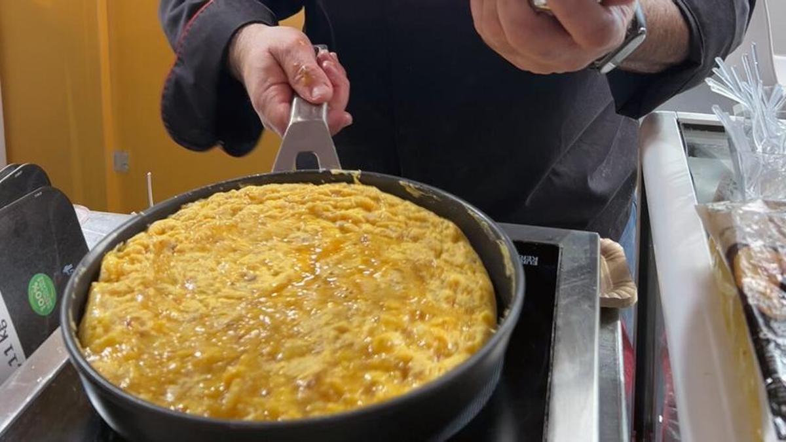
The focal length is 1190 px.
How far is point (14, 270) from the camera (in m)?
1.005
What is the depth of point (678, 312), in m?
0.860
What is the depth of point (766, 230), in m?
0.893
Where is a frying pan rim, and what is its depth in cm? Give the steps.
Location: (308, 421)
Edges: (63, 323), (522, 295)
Apparent span = sqrt((522 - 63)^2 + (323 - 295)^2) = 460 px
True span: about 31.0 cm
Distance from the camera = focal length * true span / apparent span = 1190 * 31.0 / 460 = 80.2 cm
